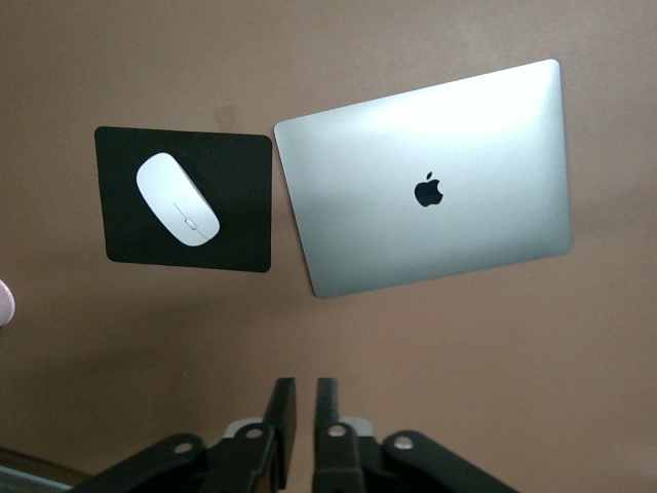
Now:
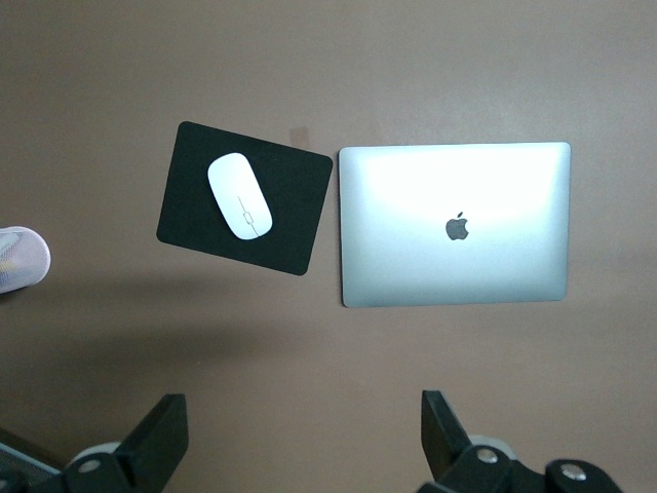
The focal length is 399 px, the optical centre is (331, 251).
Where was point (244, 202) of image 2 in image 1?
[182, 208]
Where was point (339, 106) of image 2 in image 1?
[263, 72]
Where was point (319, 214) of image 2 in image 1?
[269, 202]
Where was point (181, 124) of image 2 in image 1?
[96, 131]
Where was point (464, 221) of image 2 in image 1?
[435, 182]
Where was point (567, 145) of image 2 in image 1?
[555, 62]
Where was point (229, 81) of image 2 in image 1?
[133, 70]
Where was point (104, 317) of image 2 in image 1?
[82, 344]
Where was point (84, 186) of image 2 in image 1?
[21, 218]
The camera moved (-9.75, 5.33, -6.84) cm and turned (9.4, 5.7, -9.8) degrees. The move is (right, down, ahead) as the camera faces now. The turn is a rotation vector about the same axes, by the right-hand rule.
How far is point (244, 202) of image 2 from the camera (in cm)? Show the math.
In image 1: (182, 208)
Lens distortion: small
With the camera's turn undone = (182, 208) rotated by (-9.4, -5.7, 9.8) degrees = (141, 244)
Disparity in x = 141 − 244 = -103 px
Pixels from centre = 141 − 331 = -190 px
Depth = (focal length × move right − pixels from centre × move ahead) / disparity = (399 × (-9.75) − (-190) × (-6.84)) / (-103) = (-3890.25 − 1299.6) / (-103) = -5189.85 / (-103) = 50.4 cm
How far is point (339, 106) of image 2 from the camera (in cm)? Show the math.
In image 1: (263, 72)
Lens distortion: small
With the camera's turn undone = (263, 72) rotated by (-9.4, -5.7, 9.8) degrees = (252, 132)
Disparity in x = 252 − 339 = -87 px
Pixels from centre = 252 − 331 = -79 px
Depth = (focal length × move right − pixels from centre × move ahead) / disparity = (399 × (-9.75) − (-79) × (-6.84)) / (-87) = (-3890.25 − 540.36) / (-87) = -4430.61 / (-87) = 50.9 cm
